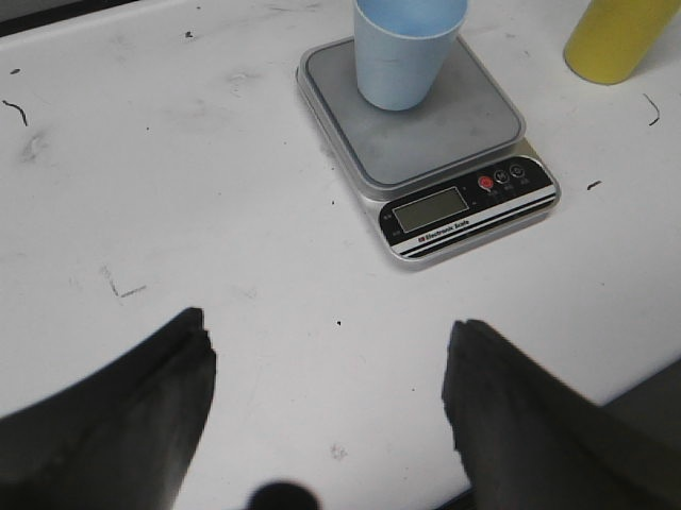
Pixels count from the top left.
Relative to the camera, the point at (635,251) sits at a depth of 40.1 cm.
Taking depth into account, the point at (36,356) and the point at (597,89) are 49.7 cm apart.
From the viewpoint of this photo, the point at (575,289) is 38.3 cm away.
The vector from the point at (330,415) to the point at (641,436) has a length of 27.6 cm.
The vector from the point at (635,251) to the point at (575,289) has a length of 6.3 cm.
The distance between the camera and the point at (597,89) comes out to 47.8 cm.
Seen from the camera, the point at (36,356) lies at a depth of 33.6 cm.
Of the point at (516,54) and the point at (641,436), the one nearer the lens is the point at (641,436).
